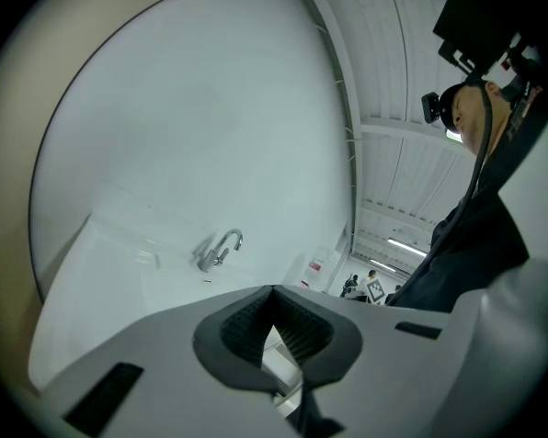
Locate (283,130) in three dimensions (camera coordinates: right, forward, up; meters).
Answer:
(0.063, 0.807, 0.566)

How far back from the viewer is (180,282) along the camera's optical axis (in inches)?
20.82

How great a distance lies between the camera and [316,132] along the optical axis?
109.0cm

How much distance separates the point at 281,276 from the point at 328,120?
1707mm

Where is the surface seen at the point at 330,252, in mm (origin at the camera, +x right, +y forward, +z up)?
(568, 1328, -333)

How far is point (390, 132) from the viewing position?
116.9cm

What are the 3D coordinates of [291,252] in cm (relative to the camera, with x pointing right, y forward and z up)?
(17.6, 141.3, -34.2)

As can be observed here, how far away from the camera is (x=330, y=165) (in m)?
1.50

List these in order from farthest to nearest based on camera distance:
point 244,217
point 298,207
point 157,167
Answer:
point 298,207
point 244,217
point 157,167

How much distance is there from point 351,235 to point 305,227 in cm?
419.4

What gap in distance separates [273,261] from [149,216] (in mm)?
993

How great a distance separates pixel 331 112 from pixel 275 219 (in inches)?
49.42

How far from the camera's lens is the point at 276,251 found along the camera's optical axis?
1194 mm

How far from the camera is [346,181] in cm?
217.6

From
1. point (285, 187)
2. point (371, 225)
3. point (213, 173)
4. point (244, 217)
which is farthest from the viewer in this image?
point (371, 225)

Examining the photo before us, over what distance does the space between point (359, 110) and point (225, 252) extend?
2104mm

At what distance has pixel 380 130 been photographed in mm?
1236

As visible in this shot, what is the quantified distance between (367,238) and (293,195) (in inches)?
175.60

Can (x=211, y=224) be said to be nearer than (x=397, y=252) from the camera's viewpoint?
Yes

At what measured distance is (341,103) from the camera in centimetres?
128.6

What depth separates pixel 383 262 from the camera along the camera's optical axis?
495.6 cm

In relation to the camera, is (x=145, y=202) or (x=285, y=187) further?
(x=285, y=187)

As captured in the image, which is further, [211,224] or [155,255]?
[211,224]
